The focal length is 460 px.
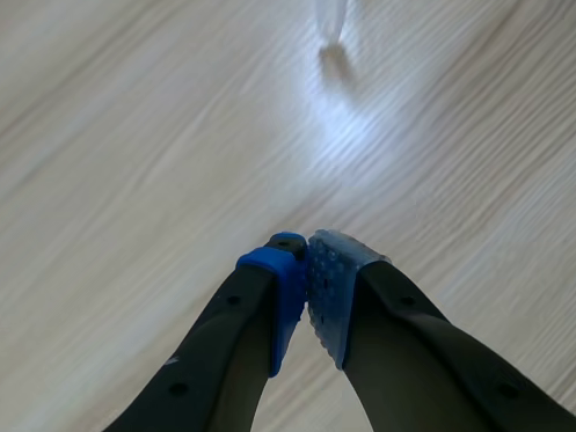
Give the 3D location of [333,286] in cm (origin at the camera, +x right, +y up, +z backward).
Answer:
(1.1, -1.8, -11.4)

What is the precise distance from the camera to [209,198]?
260 mm

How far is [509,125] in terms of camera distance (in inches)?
9.92

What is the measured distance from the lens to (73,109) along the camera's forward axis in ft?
0.962

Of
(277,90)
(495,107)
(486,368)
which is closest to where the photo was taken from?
(486,368)

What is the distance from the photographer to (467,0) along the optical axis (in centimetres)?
28.0

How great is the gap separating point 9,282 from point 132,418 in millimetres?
246

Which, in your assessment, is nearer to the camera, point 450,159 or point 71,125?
point 450,159

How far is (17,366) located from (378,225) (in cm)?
21.2

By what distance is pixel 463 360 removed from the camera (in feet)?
0.236

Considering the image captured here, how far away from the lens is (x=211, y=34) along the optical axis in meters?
0.298

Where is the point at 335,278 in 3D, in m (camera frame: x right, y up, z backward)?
(0.012, -0.015, -0.112)

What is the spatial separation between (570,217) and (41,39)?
0.350 meters

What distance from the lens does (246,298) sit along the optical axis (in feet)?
0.302

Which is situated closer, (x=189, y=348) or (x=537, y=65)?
(x=189, y=348)

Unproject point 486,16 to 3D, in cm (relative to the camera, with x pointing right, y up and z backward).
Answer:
(11.6, 11.7, -27.5)

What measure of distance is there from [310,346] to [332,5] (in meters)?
0.203

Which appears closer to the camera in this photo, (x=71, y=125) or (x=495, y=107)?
(x=495, y=107)

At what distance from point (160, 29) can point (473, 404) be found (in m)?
0.306

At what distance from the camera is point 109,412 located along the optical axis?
9.00 inches

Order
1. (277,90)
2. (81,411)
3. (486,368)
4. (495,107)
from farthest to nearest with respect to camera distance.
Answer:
(277,90)
(495,107)
(81,411)
(486,368)

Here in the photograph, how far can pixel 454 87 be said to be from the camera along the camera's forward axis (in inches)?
10.37

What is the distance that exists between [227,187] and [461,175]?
12.8 cm
